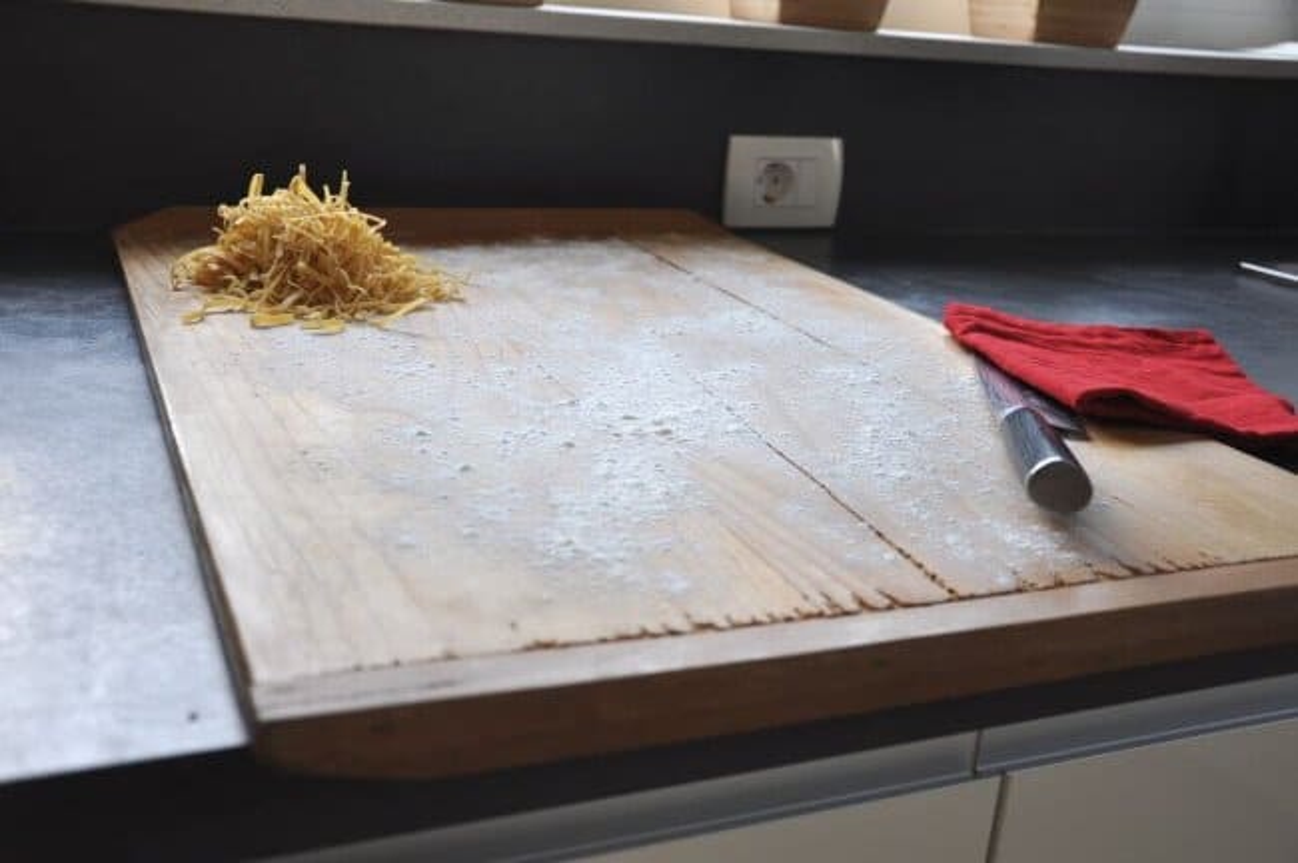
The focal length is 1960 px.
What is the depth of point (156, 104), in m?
1.566
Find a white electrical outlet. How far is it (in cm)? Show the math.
Position in the image: (781, 182)
Endpoints: (725, 188), (841, 176)
Apparent span = sqrt((841 - 725)^2 + (188 - 176)^2) = 117 px
Physical span ≈ 10.8 cm
Distance = focal length * physical span / apparent span = 1960 * 10.8 / 117 = 180.9 cm
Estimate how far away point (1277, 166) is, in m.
2.145
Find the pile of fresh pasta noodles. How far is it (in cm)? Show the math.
Position in the image: (306, 262)
Endpoints: (182, 256), (458, 280)
Apparent span = sqrt((458 - 182)^2 + (280 - 256)^2) = 277 px
Physical span ≈ 19.0 cm
Distance = focal length * physical span / apparent span = 1960 * 19.0 / 277 = 134.4 cm
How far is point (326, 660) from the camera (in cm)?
85.7
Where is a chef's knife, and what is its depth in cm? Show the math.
Position in the image: (1037, 442)
Endpoints: (981, 358), (1077, 510)
Apparent span = sqrt((1077 - 981)^2 + (510 - 358)^2) = 180 px
Physical span ≈ 9.8 cm
Distance = focal length * physical span / apparent span = 1960 * 9.8 / 180 = 106.7 cm
